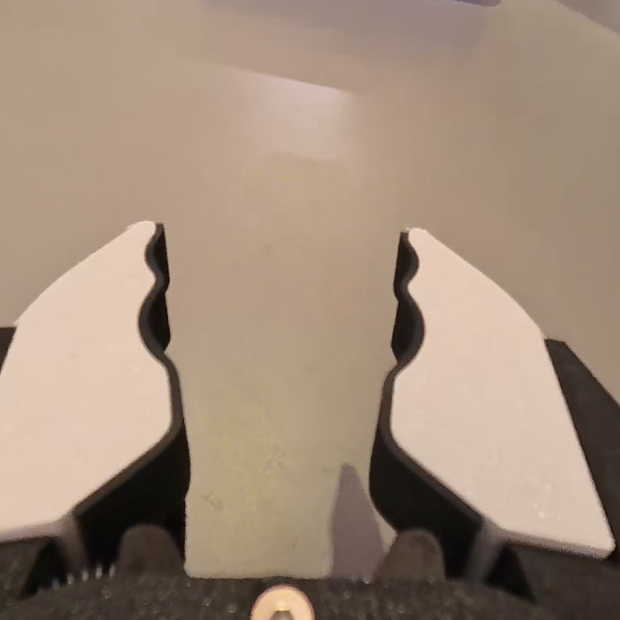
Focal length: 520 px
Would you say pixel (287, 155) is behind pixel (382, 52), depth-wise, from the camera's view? Nope
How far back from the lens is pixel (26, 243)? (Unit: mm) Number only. 247
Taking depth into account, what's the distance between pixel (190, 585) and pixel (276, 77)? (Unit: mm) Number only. 358
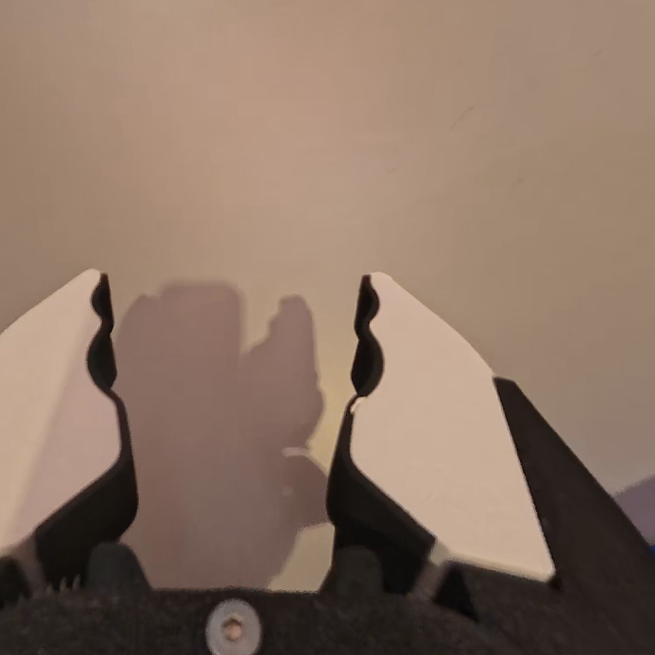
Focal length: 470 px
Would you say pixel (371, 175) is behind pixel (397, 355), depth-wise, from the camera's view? Yep
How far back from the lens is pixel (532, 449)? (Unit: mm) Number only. 84
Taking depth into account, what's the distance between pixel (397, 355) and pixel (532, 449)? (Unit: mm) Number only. 28
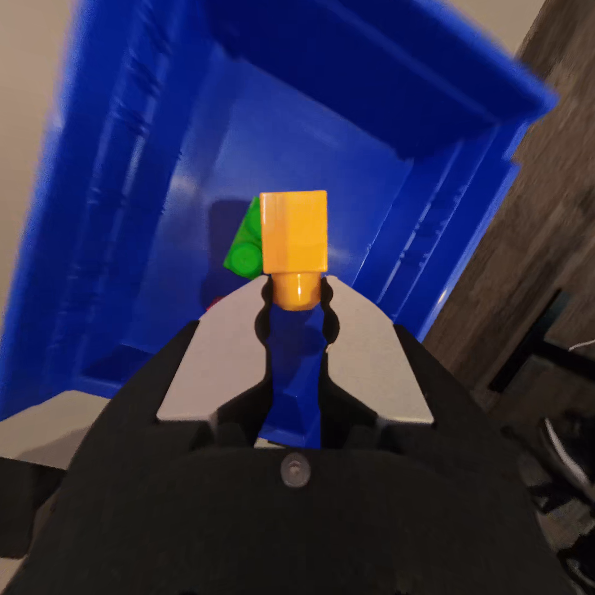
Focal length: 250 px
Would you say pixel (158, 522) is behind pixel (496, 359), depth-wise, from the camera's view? Nope
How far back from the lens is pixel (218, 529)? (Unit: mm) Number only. 41
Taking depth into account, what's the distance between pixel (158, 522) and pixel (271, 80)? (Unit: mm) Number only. 259
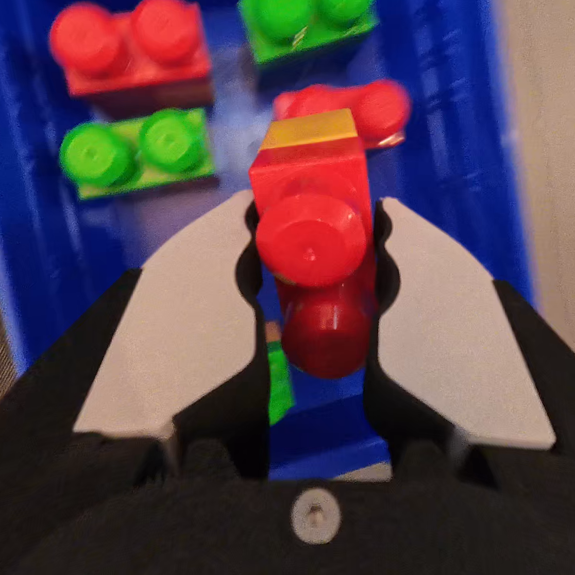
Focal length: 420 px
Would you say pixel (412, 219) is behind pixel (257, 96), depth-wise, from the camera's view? Nope
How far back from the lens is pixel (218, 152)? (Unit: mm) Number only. 254
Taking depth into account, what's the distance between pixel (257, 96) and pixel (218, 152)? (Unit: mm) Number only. 43
